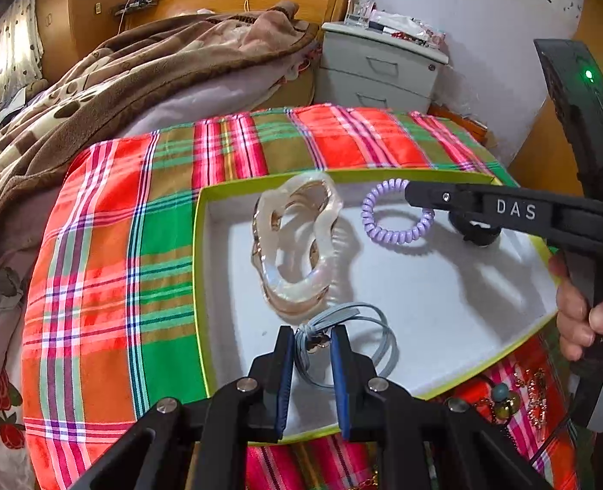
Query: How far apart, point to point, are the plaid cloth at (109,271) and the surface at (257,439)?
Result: About 0.159 meters, straight-line.
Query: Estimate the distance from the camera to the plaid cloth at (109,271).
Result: 0.152 meters, roughly.
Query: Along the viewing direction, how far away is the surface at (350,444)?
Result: It's 0.107 meters away.
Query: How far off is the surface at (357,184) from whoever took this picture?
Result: Estimated at 0.192 meters.
